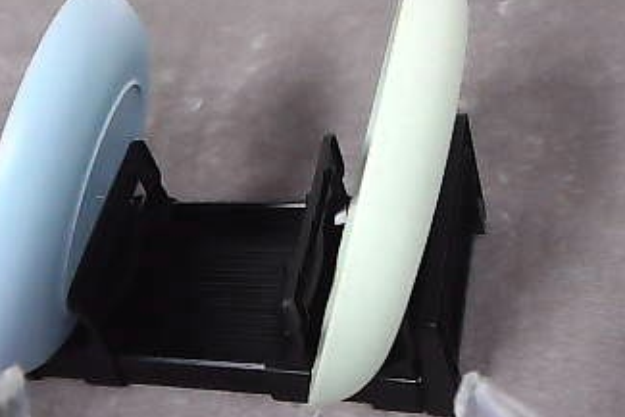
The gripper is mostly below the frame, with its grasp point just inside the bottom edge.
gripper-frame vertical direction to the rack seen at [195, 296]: down
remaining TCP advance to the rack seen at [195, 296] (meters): 0.325
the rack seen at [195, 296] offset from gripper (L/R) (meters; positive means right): -0.028
